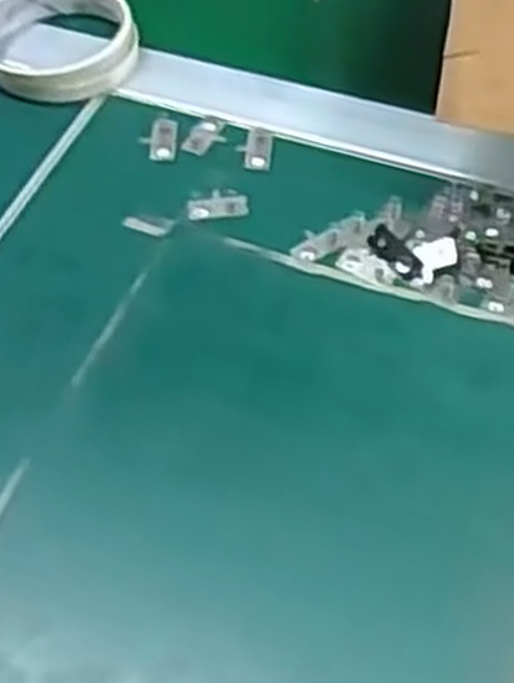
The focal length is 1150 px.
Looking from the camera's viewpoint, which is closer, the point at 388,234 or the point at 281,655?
the point at 281,655

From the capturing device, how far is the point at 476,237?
534 millimetres

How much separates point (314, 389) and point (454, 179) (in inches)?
5.92

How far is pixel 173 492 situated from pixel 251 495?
3.1 cm

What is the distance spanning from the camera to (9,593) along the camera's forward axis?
1.469 feet

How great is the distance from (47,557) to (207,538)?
0.06 metres

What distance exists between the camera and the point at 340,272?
0.53 meters

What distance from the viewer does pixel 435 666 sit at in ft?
1.38

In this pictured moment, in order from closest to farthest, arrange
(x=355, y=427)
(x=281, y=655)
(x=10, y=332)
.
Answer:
(x=281, y=655) → (x=355, y=427) → (x=10, y=332)

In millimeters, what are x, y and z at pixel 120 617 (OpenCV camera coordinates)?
(-50, 102, 434)

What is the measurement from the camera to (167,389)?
493 millimetres

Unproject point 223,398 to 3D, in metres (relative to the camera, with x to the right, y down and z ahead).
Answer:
(-0.014, 0.024, 0.482)

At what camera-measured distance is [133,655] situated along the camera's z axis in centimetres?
42.7

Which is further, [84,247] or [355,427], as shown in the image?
[84,247]

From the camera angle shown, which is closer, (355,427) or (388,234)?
(355,427)

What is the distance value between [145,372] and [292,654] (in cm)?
14.4

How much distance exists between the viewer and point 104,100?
617 millimetres

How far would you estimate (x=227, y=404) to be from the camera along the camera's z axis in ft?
1.57

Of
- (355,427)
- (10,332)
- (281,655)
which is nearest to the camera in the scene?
(281,655)

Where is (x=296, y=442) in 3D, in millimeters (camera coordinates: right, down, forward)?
(16, 40, 460)

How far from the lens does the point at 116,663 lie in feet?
1.40

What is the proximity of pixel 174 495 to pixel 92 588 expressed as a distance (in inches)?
1.84

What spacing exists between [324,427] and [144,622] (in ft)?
0.33
